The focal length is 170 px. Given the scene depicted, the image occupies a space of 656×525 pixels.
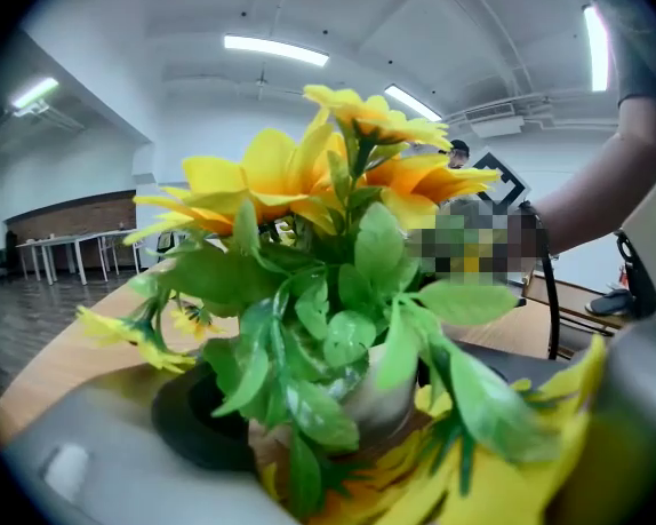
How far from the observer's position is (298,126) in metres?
2.712

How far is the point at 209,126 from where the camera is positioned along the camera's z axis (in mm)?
2130

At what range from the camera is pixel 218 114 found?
2.119 m

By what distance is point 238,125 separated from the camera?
2.323 metres

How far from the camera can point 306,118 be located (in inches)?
106.46

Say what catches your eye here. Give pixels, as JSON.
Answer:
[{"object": "small white pot", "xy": [369, 394]}]

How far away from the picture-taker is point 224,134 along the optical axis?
2290 millimetres

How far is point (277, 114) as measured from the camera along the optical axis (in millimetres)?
2498

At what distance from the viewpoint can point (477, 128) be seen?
2.008m
